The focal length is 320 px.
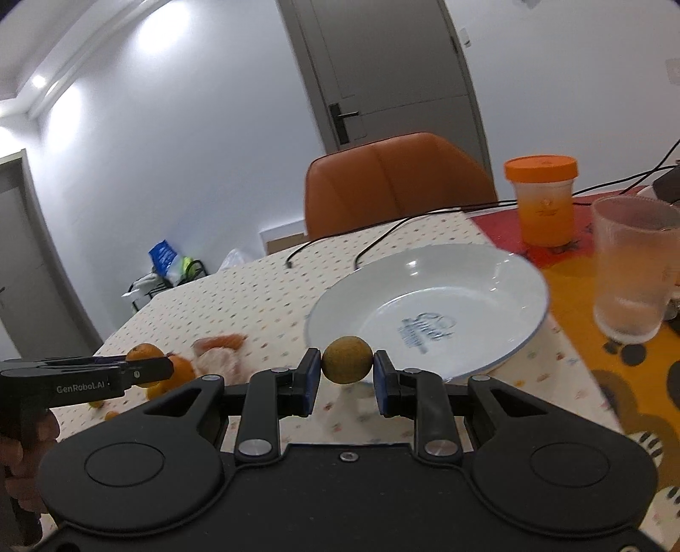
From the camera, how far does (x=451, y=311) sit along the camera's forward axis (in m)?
0.290

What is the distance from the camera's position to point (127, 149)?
65.90 inches

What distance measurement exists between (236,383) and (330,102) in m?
1.659

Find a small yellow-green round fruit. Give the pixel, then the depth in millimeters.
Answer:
[347, 359], 131 millimeters

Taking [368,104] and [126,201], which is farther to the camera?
[126,201]

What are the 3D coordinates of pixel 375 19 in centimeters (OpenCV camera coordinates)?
(14.3, -144.6, 130.7)

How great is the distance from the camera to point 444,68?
1.405 metres

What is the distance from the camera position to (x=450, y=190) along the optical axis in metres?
0.745

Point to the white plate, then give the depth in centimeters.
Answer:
(502, 272), 28.2 centimeters

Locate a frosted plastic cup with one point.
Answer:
(633, 272)

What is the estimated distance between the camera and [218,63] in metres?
1.442

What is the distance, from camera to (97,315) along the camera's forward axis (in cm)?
225.2

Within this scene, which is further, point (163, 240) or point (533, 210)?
point (163, 240)

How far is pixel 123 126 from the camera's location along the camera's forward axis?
159.9 centimetres

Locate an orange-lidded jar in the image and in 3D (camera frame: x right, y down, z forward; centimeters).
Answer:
[542,200], at (23.7, -10.1, 33.1)

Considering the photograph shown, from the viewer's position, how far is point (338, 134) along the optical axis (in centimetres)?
161.6

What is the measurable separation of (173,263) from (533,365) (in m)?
2.111

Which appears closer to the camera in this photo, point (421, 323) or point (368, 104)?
point (421, 323)

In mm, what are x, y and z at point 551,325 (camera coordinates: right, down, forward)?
(170, 36, 229)

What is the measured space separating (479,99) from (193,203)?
5.978ft

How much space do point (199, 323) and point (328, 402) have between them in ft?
0.977
